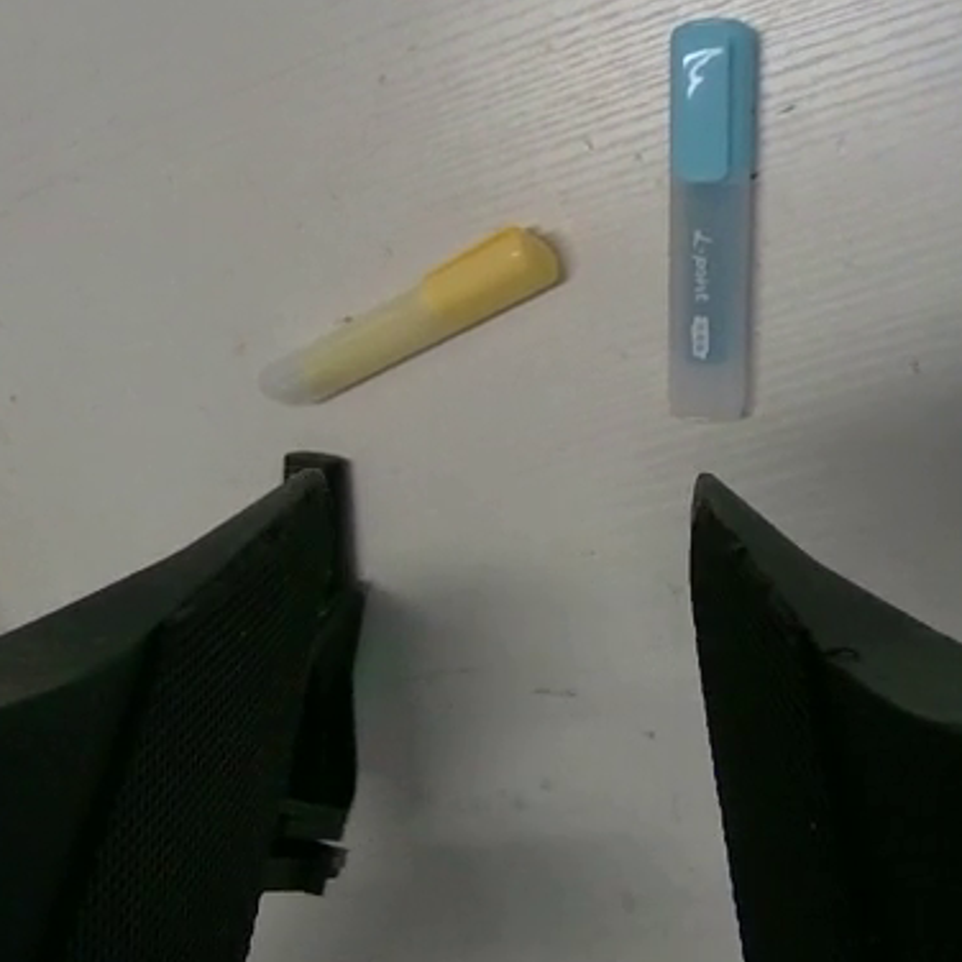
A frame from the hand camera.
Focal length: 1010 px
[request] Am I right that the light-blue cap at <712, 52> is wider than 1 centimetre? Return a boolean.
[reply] true
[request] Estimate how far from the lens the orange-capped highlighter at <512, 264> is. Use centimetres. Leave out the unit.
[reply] 31.4
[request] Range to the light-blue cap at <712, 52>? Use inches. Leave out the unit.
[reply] 11.0
